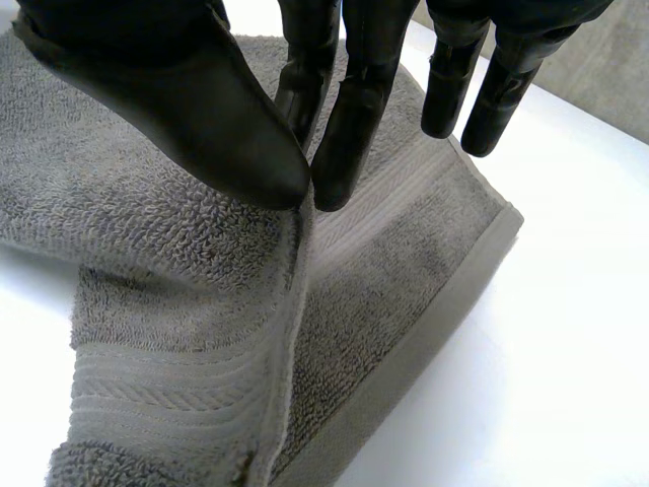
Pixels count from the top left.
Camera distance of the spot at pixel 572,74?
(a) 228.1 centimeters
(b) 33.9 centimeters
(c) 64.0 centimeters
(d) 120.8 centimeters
(c) 64.0 centimeters
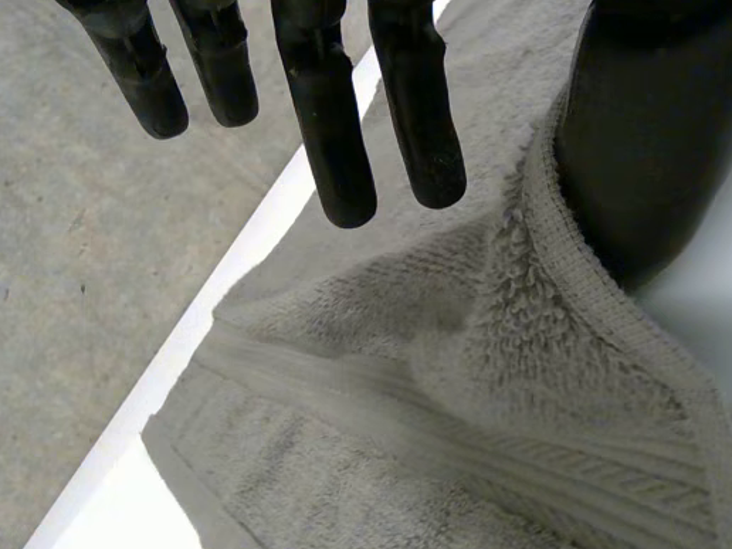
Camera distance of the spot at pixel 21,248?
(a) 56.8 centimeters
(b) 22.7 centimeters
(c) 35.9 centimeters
(a) 56.8 centimeters
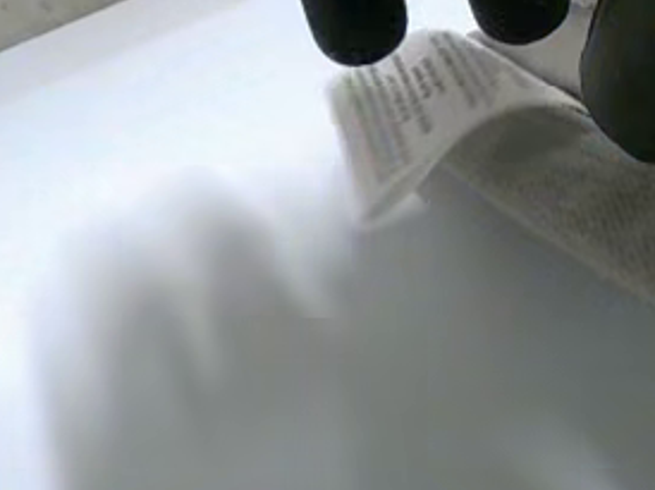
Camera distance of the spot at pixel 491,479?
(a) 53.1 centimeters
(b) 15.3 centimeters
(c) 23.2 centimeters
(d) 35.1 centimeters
(c) 23.2 centimeters
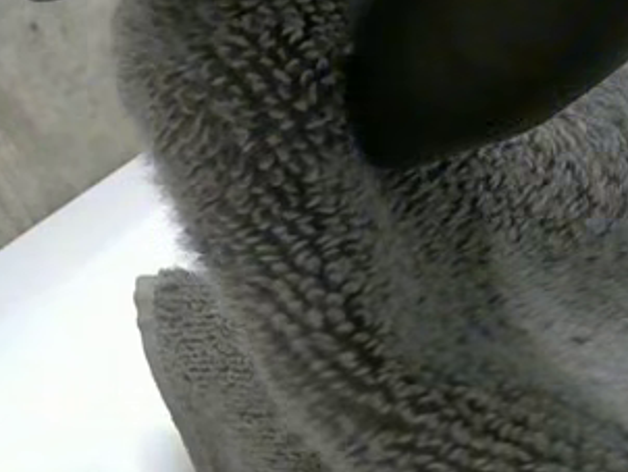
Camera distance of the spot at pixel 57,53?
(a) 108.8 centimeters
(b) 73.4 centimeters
(b) 73.4 centimeters
